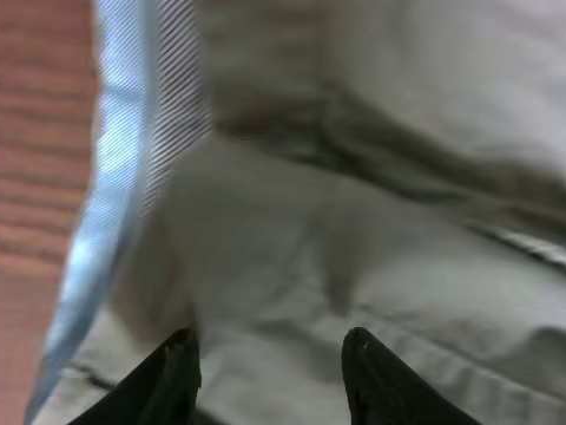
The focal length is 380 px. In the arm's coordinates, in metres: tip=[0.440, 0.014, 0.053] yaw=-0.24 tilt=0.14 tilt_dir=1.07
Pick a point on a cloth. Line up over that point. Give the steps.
Cloth: pixel (401, 200)
Spot straight below the gripper: (263, 265)
Gap right in the image ≈ 0.052 m
Gap up in the image ≈ 0.022 m
Image right, in the arm's axes = (cos(yaw), sin(yaw)) = (cos(-0.24), sin(-0.24)) = (0.971, -0.238)
Image up, in the arm's axes = (-sin(yaw), cos(yaw)) = (0.238, 0.971)
Move = gap right * image right + gap up * image up = 0.052 * (0.971, -0.238) + 0.022 * (0.238, 0.971) = (0.056, 0.009) m
Goal = tip + move = (0.440, 0.014) + (0.056, 0.009) = (0.496, 0.023) m
Length of the move = sqrt(0.056^2 + 0.009^2) = 0.057 m
Already lined up (within 0.02 m)? 0.057 >= 0.02, so no
